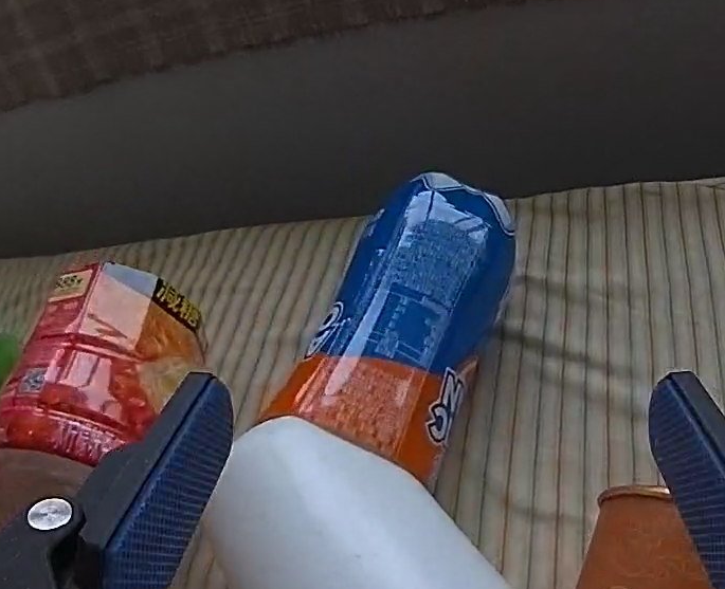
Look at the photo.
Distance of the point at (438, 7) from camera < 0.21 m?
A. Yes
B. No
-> B.
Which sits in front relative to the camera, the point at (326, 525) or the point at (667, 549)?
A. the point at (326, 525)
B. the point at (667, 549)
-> B.
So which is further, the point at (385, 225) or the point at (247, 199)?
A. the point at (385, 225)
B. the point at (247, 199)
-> B.
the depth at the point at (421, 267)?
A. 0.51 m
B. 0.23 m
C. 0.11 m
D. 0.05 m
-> B.
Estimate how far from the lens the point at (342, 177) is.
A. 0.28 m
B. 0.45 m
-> B.
